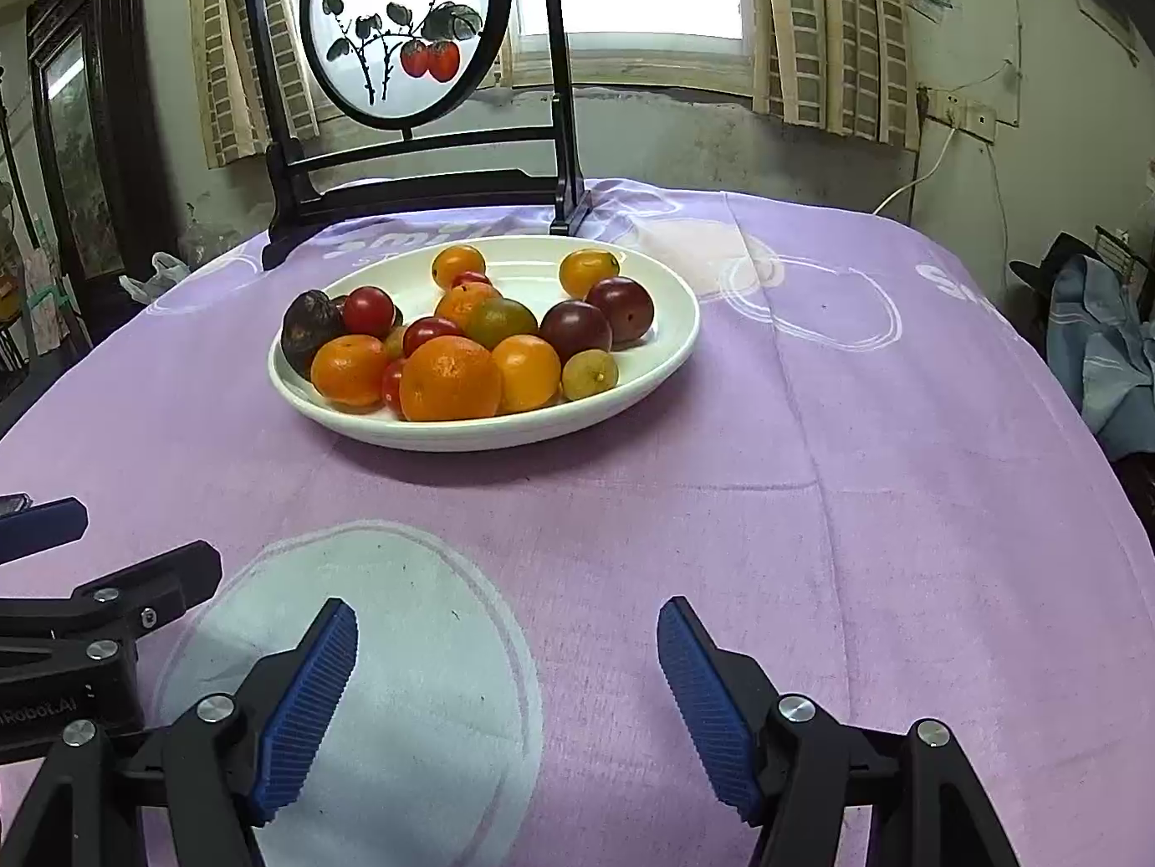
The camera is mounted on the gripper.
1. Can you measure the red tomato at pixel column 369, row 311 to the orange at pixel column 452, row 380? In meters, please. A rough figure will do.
That's roughly 0.10 meters.
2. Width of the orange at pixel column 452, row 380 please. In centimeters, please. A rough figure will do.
I'd estimate 4 centimeters.
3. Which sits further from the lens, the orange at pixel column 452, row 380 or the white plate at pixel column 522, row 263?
Probably the white plate.
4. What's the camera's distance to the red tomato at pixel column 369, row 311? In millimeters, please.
I'd say 268 millimeters.
